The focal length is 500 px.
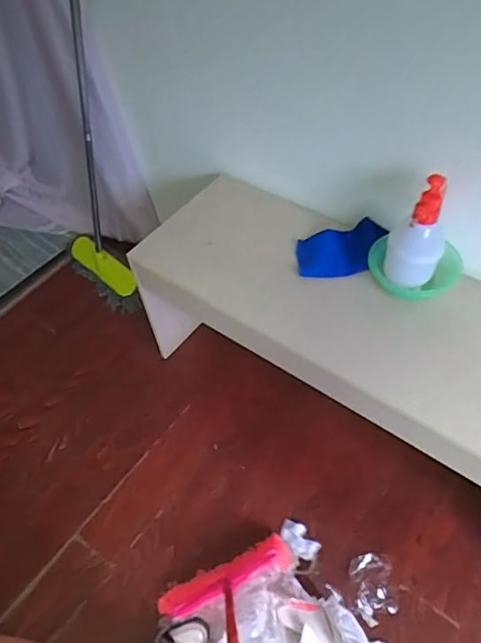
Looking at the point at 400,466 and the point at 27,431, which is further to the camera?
the point at 27,431

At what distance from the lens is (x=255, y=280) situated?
4.779 feet

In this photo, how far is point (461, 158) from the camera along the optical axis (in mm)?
1254

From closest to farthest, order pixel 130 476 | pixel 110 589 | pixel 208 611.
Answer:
pixel 208 611, pixel 110 589, pixel 130 476

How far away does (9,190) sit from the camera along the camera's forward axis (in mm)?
2031

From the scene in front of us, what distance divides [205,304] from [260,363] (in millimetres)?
249

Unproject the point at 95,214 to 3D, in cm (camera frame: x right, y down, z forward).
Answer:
(-62.8, -46.0, 215.3)

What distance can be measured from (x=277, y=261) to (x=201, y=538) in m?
0.789

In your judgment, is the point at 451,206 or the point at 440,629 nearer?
the point at 440,629

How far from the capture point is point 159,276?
4.686 feet

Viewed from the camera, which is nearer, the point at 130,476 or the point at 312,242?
the point at 312,242

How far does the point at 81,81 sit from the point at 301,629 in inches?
52.94

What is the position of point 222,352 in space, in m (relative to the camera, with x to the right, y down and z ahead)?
(-0.055, 0.092, 1.503)

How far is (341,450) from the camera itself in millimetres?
1417

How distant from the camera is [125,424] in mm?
1563

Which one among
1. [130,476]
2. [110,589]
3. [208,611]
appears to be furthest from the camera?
[130,476]

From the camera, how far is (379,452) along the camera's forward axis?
140.2 centimetres

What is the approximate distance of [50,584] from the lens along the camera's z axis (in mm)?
1274

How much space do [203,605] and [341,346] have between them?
706 millimetres

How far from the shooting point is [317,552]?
1265mm

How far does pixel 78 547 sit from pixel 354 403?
82.5 cm

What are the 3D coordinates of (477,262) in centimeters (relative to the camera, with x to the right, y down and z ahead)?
(67.6, -16.7, 142.0)

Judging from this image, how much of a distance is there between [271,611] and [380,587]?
0.904 ft
